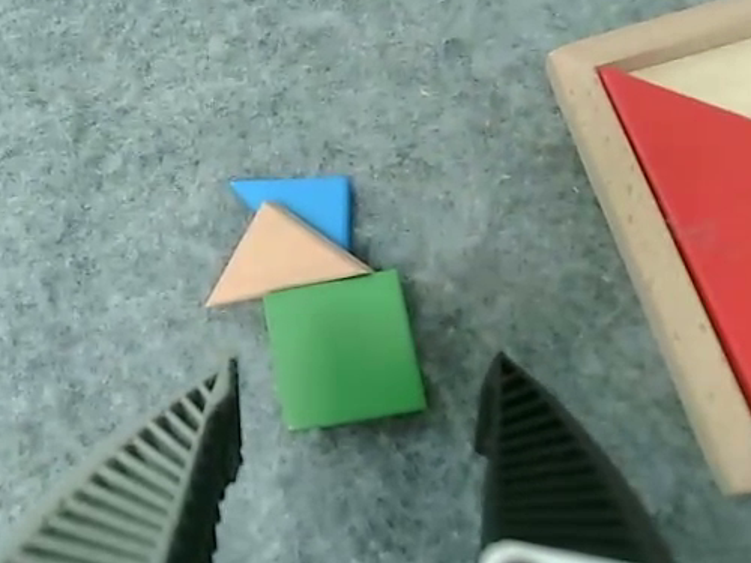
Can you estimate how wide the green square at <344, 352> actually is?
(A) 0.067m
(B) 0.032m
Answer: B
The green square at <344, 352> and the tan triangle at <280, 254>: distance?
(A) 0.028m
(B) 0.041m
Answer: A
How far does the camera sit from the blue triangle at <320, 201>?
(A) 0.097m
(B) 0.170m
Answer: B
